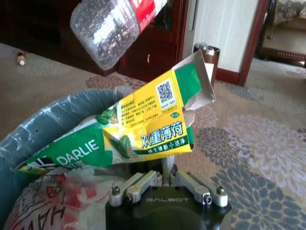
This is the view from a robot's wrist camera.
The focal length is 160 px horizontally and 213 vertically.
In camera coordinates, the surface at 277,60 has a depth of 2.78 meters.
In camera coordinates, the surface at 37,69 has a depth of 1.34 meters.
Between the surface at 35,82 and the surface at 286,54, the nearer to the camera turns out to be the surface at 35,82.
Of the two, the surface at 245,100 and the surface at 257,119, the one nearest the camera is the surface at 257,119.
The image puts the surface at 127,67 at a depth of 1.43 meters.
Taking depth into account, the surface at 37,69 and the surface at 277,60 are 3.56 meters apart.
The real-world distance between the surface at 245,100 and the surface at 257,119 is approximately 0.26 meters.
